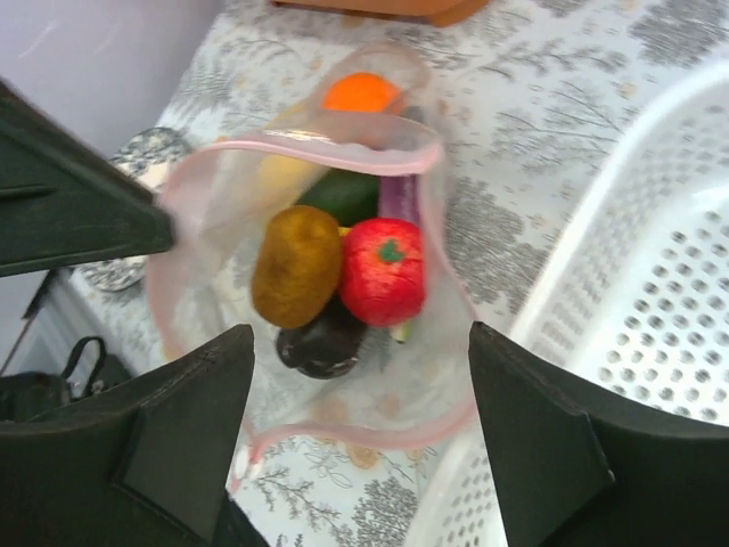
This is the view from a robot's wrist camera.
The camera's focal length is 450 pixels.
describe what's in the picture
A gripper's black fingers are open around a translucent pink-rimmed container of toy-like fruits and vegetables lying on a floral-patterned surface, with a white perforated basket to the right.
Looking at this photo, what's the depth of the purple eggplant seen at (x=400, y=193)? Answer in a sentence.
The distance between the lens and the purple eggplant seen at (x=400, y=193) is 12.4 inches.
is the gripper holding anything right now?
no, nothing between the fingers
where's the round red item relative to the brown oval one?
The red one is right next to the brown one, on its right, inside the clear pink-rimmed container.
